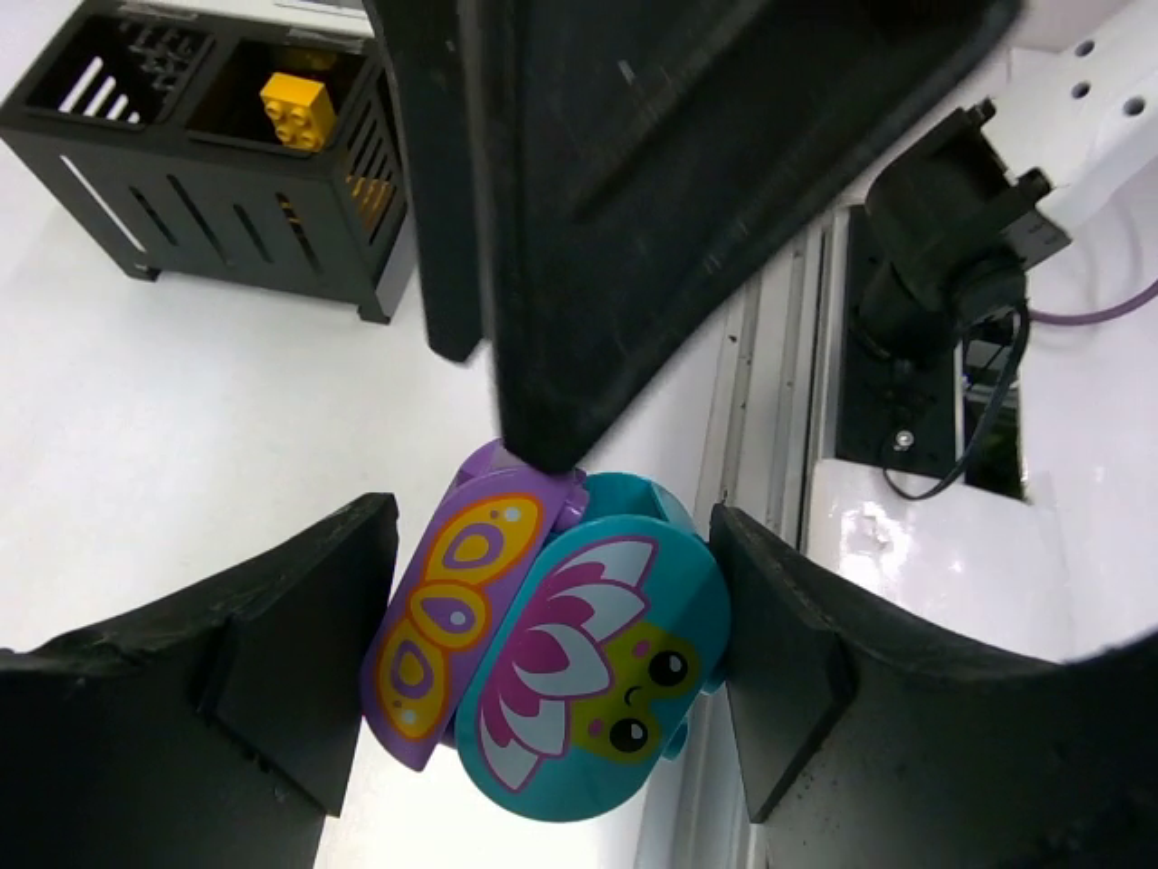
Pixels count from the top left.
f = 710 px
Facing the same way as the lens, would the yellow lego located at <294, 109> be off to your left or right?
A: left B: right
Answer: A
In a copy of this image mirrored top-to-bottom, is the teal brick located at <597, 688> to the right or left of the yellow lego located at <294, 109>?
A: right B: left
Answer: A
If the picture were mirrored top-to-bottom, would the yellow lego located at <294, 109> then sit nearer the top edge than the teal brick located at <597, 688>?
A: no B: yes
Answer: A
